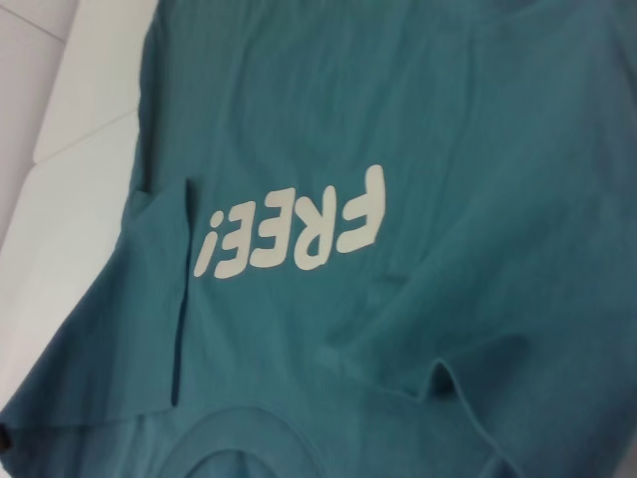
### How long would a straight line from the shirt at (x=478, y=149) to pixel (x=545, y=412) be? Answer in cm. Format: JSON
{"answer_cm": 12.3}

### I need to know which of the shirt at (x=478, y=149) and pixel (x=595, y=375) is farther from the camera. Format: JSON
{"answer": "shirt at (x=478, y=149)"}

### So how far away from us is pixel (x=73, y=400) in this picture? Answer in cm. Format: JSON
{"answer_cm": 49.6}

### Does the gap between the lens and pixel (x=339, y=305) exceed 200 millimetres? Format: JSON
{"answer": true}

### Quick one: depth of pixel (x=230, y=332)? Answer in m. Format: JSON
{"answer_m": 0.377}

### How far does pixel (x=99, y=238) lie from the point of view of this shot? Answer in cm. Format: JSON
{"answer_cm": 58.4}

